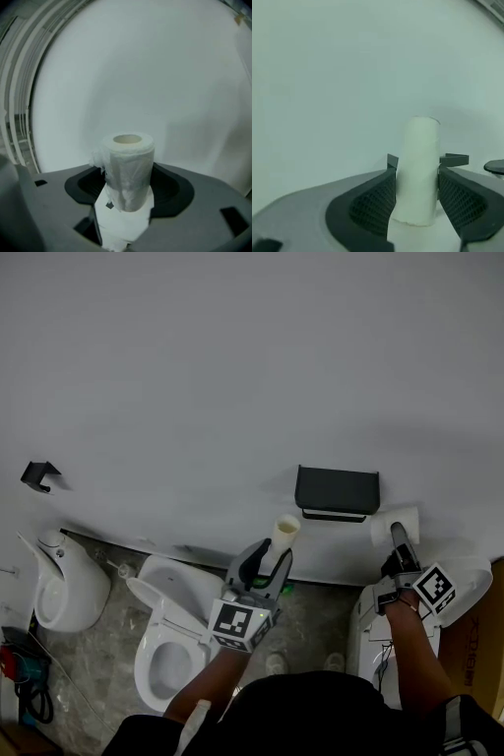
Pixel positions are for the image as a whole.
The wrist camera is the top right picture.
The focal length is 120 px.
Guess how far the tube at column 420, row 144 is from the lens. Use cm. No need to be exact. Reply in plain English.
The tube at column 420, row 144 lies at roughly 11 centimetres from the camera.
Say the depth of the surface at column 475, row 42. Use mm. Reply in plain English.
From the lens, the surface at column 475, row 42 is about 449 millimetres away.
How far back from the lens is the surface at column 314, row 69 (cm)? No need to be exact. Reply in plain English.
The surface at column 314, row 69 is at a depth of 28 centimetres.
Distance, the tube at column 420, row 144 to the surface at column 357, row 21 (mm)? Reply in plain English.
The surface at column 357, row 21 lies at a distance from the tube at column 420, row 144 of about 432 millimetres.
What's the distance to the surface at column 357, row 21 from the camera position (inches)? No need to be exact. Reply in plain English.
The range from the camera to the surface at column 357, row 21 is 13 inches.
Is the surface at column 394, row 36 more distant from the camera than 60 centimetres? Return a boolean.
False
